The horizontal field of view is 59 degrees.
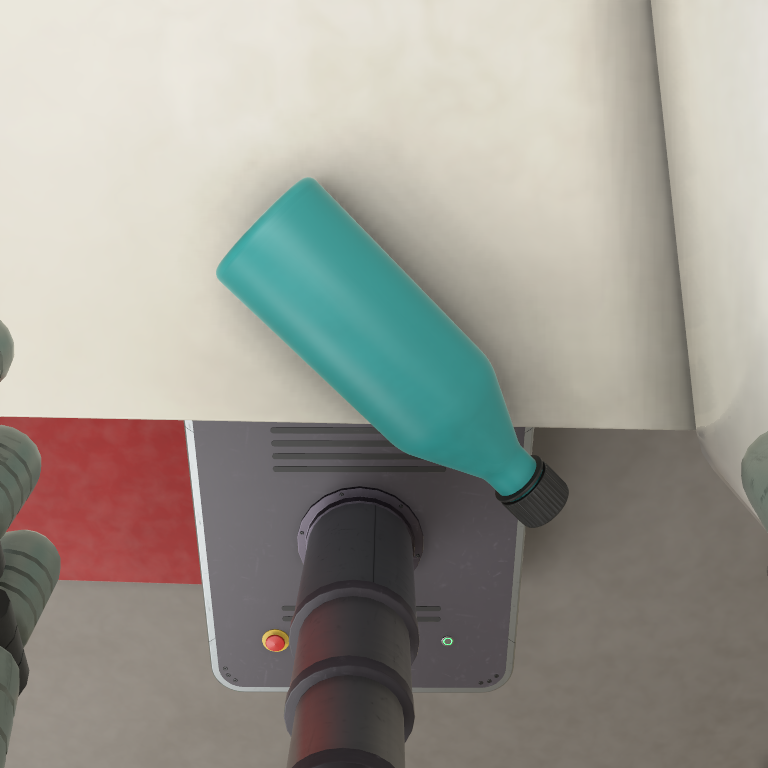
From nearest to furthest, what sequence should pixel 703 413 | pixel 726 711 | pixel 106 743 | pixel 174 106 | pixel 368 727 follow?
1. pixel 174 106
2. pixel 703 413
3. pixel 368 727
4. pixel 726 711
5. pixel 106 743

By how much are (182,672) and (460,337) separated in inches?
60.26

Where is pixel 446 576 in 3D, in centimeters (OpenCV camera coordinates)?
(10.4, 32.0, 112.6)

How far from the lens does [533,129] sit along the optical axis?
1.087ft

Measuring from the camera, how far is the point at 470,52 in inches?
12.63

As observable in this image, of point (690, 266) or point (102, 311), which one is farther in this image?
point (102, 311)

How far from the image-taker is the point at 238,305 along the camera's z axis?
0.37 metres

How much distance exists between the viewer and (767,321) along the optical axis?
0.851ft

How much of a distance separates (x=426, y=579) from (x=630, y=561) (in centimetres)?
54.0

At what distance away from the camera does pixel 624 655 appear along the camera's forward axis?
1.51 meters

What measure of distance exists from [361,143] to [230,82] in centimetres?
7.0

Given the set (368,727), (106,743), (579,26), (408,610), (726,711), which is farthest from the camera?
(106,743)

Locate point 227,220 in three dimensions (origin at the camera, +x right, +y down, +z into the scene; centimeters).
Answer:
(-8.2, -8.5, 35.4)

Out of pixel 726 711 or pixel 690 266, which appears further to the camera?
pixel 726 711

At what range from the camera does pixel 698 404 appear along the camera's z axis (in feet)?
1.19

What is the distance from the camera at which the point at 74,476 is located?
1.40m

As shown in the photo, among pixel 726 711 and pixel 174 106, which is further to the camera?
pixel 726 711

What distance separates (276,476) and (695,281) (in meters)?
0.82

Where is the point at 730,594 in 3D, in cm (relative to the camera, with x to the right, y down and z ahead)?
(73.8, 44.8, 144.3)

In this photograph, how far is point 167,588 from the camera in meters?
1.51

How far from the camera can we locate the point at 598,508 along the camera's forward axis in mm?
1386

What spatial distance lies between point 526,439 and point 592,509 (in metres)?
0.44

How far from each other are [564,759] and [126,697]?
1.06m
